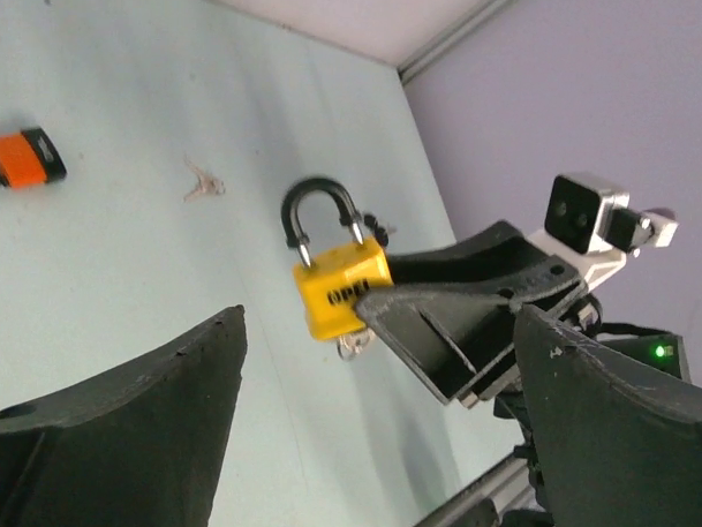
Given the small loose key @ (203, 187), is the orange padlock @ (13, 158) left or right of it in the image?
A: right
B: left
B: left
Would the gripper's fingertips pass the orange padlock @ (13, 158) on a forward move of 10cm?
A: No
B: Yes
A: No
